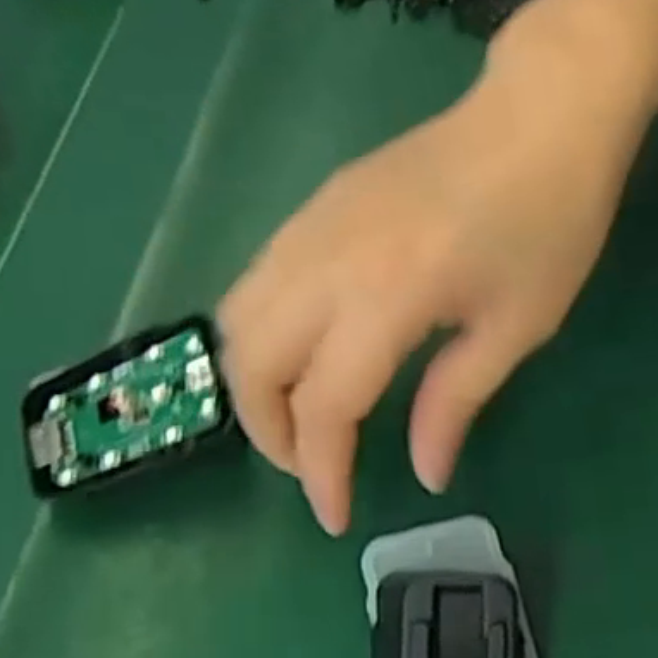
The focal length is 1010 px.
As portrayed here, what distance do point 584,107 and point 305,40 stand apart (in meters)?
0.197

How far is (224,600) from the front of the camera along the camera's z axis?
0.330 meters

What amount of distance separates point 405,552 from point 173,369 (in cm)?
9.3

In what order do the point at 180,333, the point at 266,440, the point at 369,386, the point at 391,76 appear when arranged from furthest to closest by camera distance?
1. the point at 391,76
2. the point at 180,333
3. the point at 266,440
4. the point at 369,386

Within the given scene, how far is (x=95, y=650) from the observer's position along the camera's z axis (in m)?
0.325

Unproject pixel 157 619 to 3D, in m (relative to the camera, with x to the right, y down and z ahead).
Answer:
(-0.054, 0.091, 0.328)

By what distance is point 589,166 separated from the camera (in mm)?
267

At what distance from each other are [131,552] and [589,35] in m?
0.211

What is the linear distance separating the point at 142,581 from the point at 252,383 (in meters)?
0.087

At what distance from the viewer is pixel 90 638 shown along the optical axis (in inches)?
12.82

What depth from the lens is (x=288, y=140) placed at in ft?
1.316

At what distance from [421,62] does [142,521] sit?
215mm

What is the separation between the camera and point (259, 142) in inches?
15.85

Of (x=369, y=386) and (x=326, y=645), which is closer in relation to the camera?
(x=369, y=386)

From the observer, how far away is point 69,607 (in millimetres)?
329

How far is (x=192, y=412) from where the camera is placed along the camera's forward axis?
0.310 meters

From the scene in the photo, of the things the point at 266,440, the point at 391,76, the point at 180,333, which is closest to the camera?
the point at 266,440

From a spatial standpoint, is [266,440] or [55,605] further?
[55,605]

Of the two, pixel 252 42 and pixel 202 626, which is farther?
pixel 252 42

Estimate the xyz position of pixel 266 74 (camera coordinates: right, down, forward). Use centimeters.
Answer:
(-2.6, -10.6, 41.9)

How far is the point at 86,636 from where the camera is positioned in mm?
326

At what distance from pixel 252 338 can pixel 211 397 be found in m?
0.036

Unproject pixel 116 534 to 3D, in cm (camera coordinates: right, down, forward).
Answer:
(-6.8, 6.6, 33.3)
